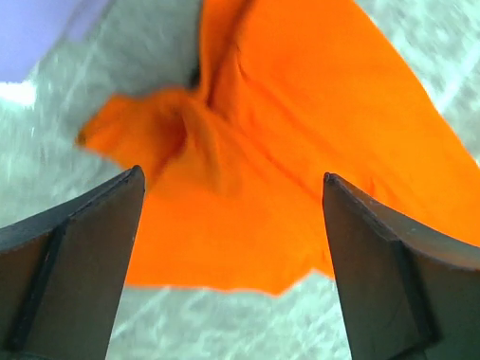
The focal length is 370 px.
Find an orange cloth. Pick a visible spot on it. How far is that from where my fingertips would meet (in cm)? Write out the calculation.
Where the fingertips would meet: pixel (232, 179), depth ≈ 14.9 cm
Orange cloth: pixel (306, 95), depth ≈ 27.3 cm
Ahead = object depth - fingertip depth = 27.3 - 14.9 = 12.4 cm
Right of the fingertips ≈ 5.0 cm
Down from the fingertips ≈ -4.7 cm
Distance = √(ahead² + right² + down²) = √(12.4² + 5.0² + (-4.7)²) = 14.2 cm
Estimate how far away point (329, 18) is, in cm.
25.4
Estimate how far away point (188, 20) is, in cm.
23.1
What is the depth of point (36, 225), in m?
0.09
